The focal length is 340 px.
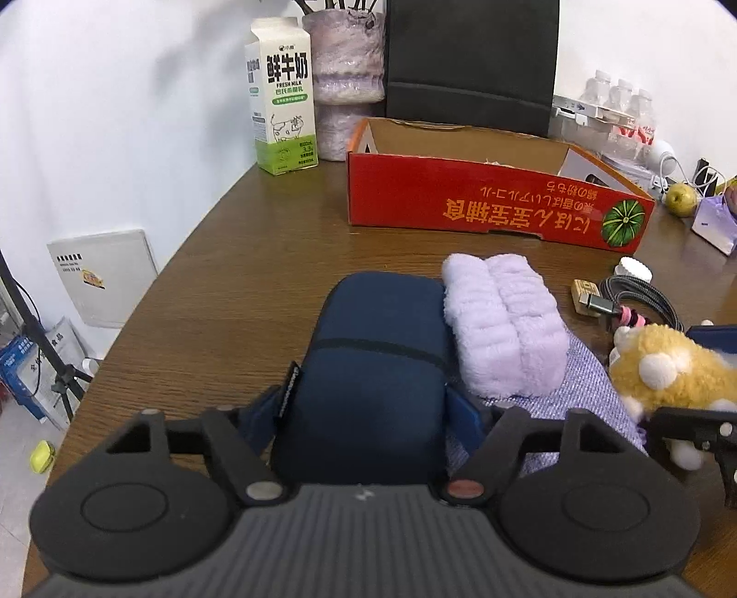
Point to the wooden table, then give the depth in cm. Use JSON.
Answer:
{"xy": [240, 276], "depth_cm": 25.3}

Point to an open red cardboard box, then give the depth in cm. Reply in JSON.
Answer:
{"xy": [484, 207], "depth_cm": 28.8}

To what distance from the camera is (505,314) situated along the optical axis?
0.509 ft

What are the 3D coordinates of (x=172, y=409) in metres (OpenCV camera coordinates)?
(-0.104, 0.055, 0.159)

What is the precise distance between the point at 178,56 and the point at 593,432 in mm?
745

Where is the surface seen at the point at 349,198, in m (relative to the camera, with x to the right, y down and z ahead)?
(-0.015, -0.095, 0.294)

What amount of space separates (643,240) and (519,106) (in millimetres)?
260

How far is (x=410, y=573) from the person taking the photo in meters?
0.039

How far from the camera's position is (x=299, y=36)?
0.339 m

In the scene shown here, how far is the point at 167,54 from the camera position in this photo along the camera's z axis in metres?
0.434

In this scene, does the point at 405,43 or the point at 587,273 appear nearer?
the point at 587,273

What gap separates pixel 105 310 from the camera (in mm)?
826

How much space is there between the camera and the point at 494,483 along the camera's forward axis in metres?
0.061

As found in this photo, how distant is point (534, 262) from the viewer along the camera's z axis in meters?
0.274

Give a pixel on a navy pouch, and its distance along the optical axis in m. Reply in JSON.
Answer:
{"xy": [373, 364], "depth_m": 0.145}

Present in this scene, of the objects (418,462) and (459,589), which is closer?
(459,589)

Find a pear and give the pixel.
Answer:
[682,198]

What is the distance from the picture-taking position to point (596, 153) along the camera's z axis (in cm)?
44.2

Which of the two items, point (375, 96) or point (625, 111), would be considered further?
point (625, 111)

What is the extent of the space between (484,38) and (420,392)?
19.37 inches

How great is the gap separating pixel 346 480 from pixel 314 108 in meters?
0.498

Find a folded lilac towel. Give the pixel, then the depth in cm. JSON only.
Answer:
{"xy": [502, 322], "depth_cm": 15.2}
